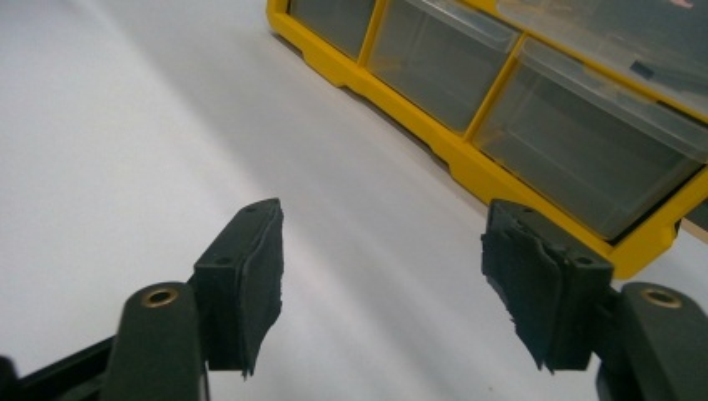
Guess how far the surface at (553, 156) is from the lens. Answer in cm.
Looks like 23.4 centimetres.
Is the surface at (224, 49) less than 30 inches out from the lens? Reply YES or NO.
YES
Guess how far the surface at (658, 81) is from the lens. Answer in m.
0.186 metres or so.
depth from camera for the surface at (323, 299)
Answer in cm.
Estimated at 16.6 centimetres.
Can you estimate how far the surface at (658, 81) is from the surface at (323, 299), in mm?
204 millimetres or so.
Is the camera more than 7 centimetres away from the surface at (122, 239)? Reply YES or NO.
YES
